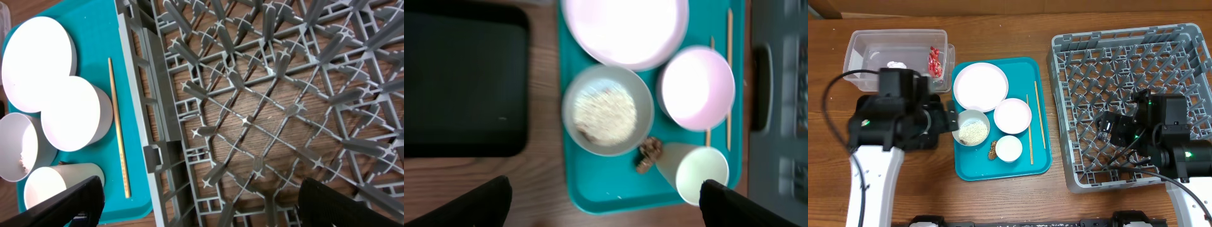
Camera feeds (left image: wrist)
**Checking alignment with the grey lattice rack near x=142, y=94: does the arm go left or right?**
Left

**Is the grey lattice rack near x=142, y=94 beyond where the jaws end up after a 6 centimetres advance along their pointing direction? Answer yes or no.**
Yes

